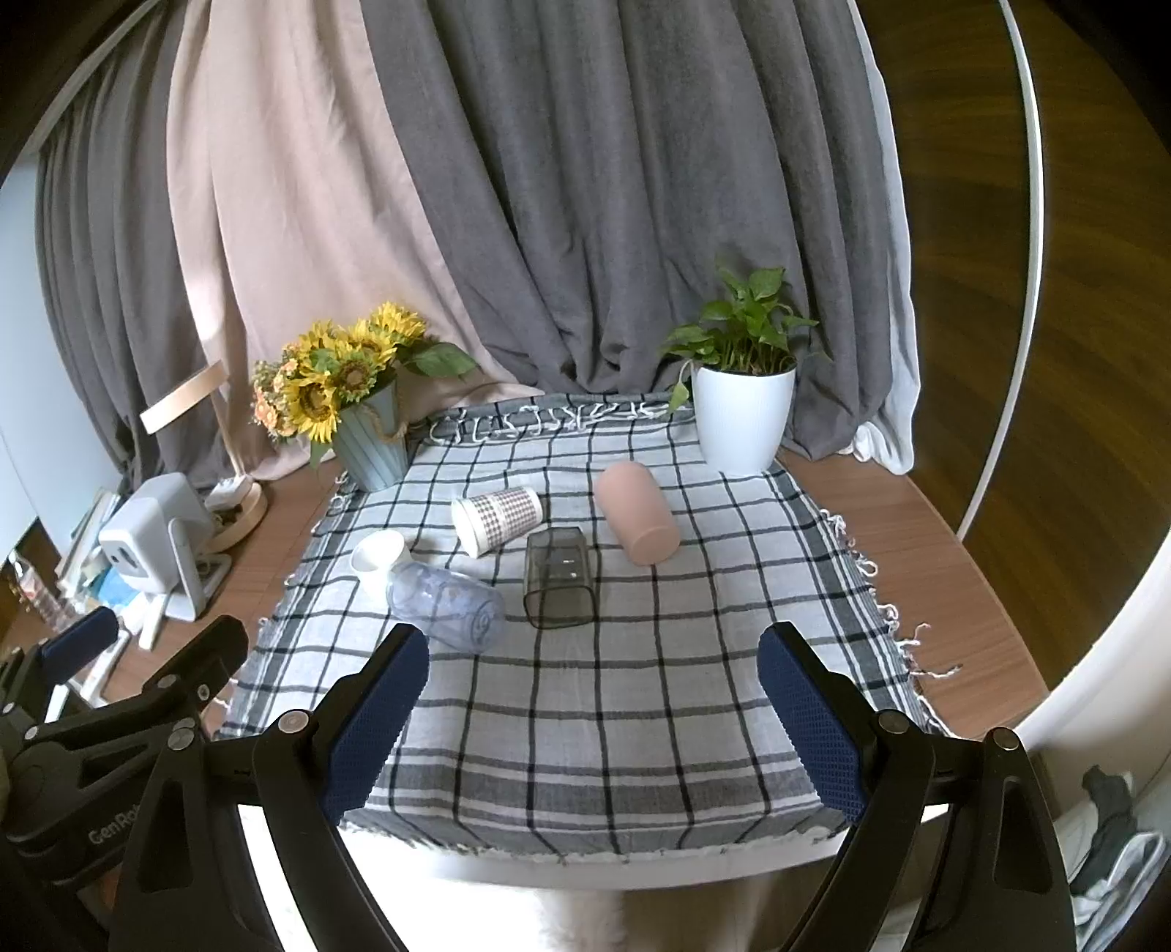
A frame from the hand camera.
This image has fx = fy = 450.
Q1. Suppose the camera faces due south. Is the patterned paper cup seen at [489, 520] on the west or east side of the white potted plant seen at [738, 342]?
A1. east

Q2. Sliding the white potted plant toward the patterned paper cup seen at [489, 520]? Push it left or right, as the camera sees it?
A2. left

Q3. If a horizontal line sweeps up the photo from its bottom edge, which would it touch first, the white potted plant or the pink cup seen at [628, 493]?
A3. the pink cup

